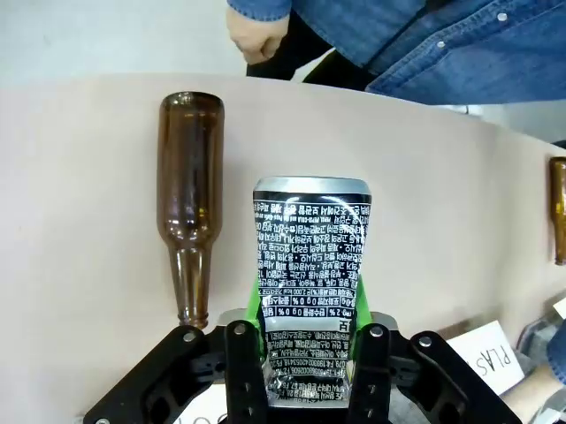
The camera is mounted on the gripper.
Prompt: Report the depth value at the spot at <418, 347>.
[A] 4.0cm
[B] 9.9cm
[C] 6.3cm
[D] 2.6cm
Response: [B] 9.9cm

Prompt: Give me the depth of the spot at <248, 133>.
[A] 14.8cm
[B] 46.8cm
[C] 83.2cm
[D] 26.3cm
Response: [D] 26.3cm

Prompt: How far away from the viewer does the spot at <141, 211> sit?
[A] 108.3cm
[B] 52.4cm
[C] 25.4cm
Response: [C] 25.4cm

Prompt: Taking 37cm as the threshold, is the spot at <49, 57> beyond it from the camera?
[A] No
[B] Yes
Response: [B] Yes

